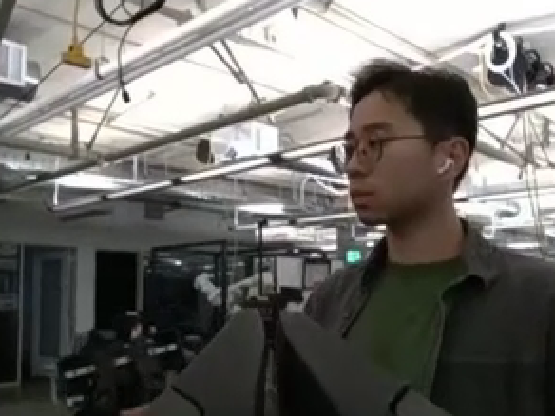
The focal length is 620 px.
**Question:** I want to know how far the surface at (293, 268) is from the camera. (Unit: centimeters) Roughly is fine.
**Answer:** Around 549 centimeters.

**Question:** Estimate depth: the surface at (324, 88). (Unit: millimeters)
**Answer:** Around 4147 millimeters.

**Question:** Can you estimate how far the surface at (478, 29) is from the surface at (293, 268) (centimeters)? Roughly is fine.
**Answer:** Around 244 centimeters.

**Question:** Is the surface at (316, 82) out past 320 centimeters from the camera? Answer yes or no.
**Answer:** Yes.

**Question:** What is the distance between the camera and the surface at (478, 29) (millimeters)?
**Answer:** Around 4189 millimeters.

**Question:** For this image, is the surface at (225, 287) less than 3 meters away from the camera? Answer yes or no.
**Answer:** No.

